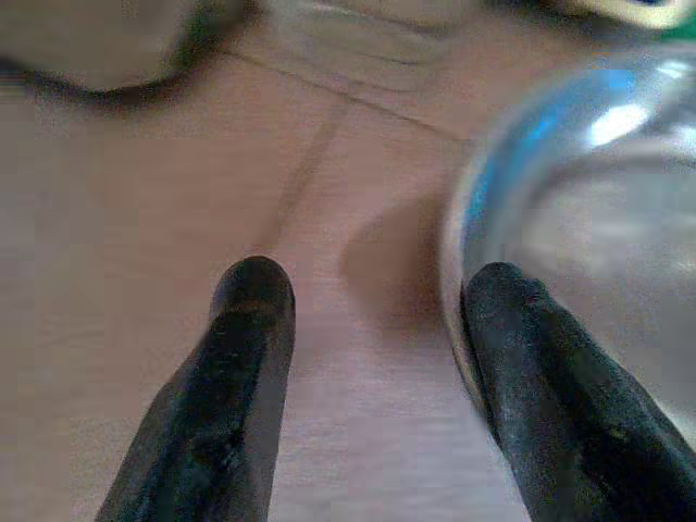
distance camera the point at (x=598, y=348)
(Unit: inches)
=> 2.7in or so.
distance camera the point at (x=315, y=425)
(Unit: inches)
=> 4.2in or so.
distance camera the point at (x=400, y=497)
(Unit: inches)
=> 4.0in or so.
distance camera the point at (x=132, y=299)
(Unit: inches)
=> 4.6in or so.
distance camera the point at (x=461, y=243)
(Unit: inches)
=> 4.9in or so.
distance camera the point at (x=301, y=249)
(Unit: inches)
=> 5.2in or so.
